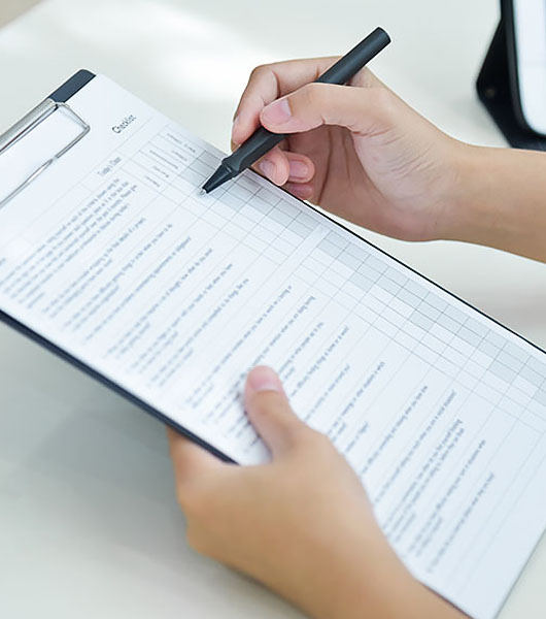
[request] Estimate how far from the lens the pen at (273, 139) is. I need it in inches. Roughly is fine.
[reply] approx. 30 in
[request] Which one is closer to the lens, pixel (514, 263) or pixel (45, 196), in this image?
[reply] pixel (45, 196)
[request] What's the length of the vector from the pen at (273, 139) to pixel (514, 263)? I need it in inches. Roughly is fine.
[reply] approx. 7 in
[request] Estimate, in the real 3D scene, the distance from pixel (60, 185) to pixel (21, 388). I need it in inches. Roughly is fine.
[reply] approx. 5 in
